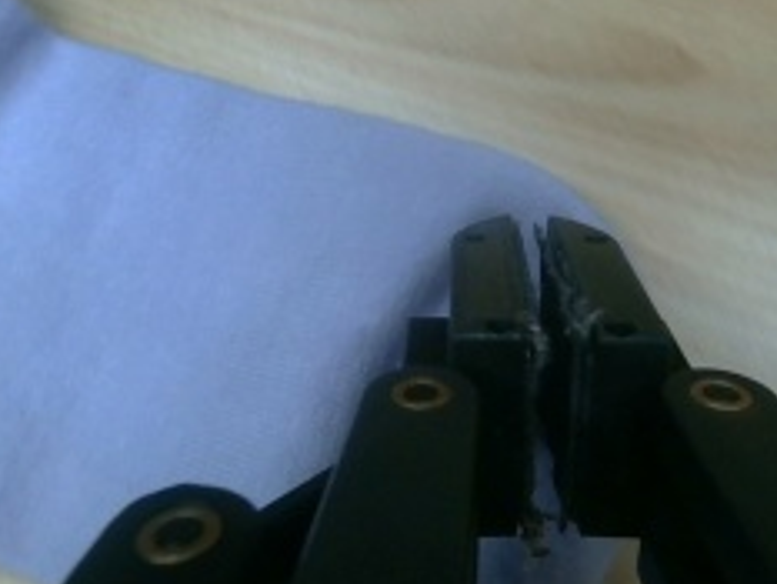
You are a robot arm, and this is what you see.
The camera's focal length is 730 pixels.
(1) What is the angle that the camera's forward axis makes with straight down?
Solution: Approx. 15°
